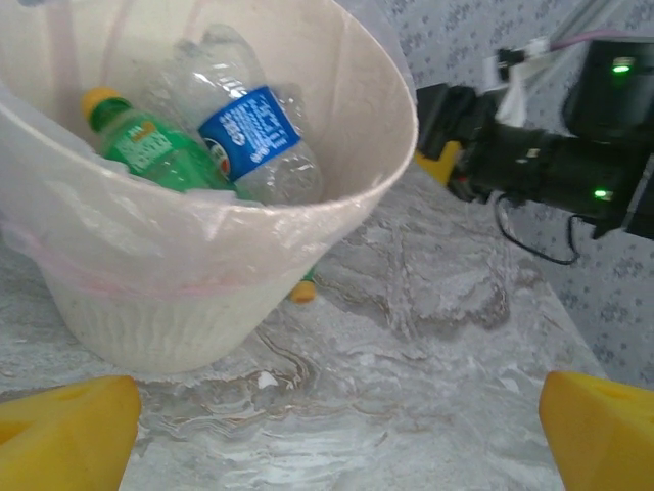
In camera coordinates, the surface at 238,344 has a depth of 0.422 meters.
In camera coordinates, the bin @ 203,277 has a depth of 0.195 meters.
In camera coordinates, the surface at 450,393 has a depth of 0.526 meters.
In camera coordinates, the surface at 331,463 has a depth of 0.416 meters.
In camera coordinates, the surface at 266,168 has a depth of 0.251 meters.
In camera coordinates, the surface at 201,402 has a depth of 0.397 meters.
